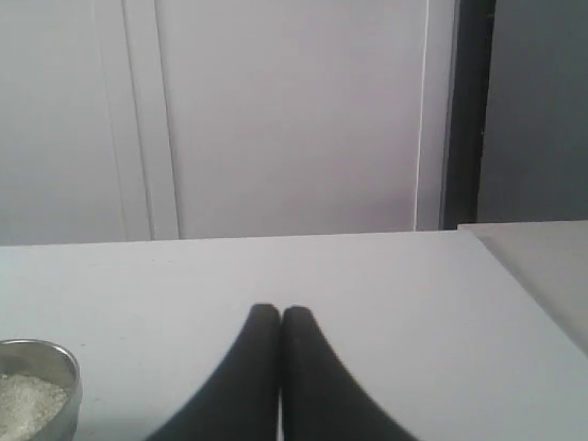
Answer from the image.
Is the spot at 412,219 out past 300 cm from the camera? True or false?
false
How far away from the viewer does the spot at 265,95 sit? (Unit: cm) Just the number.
106.1
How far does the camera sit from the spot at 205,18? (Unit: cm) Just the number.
100.4
